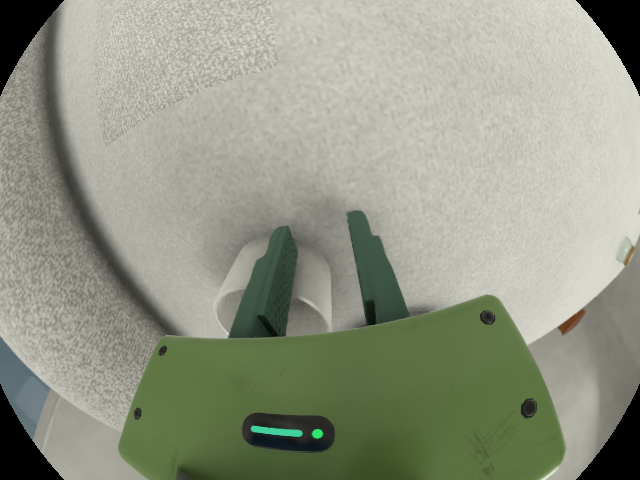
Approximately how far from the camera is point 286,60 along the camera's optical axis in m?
0.096

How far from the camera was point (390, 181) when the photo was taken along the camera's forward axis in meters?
0.138

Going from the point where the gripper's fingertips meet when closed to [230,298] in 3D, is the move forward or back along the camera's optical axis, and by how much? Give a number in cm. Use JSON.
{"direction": "forward", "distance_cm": 2.1}

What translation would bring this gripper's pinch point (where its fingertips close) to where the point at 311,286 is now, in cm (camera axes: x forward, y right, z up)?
(-1.0, -0.6, -4.1)

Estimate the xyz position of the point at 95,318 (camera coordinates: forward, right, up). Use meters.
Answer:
(0.134, -0.266, -0.093)

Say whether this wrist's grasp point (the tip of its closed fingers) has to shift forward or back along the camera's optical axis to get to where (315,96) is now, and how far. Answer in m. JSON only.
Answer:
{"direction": "back", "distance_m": 0.036}

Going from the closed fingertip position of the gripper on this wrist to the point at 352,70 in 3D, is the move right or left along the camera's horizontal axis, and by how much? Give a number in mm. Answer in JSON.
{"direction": "right", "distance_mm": 19}

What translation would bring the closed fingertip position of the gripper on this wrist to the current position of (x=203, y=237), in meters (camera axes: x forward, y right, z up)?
(0.025, -0.106, -0.009)

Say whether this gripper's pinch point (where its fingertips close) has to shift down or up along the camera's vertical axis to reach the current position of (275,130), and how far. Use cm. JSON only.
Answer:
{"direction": "up", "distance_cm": 6.0}

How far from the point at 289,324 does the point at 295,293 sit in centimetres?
8.8

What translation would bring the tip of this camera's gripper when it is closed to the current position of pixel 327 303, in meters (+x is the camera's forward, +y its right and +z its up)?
(-0.003, 0.004, -0.055)

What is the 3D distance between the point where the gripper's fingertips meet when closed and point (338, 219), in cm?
1.7

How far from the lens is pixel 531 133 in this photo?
0.323 feet

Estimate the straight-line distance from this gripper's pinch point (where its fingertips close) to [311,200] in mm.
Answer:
19

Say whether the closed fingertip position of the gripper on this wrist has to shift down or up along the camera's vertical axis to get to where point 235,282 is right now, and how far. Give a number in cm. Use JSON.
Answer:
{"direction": "down", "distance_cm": 3.8}

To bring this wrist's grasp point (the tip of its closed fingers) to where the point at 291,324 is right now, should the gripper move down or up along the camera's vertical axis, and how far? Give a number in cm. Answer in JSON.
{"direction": "down", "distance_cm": 9.3}

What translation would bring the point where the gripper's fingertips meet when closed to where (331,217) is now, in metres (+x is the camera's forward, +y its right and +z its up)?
(0.010, 0.008, 0.006)

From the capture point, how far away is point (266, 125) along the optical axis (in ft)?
0.396

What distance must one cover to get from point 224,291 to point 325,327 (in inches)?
3.20

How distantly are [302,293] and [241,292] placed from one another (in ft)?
0.303
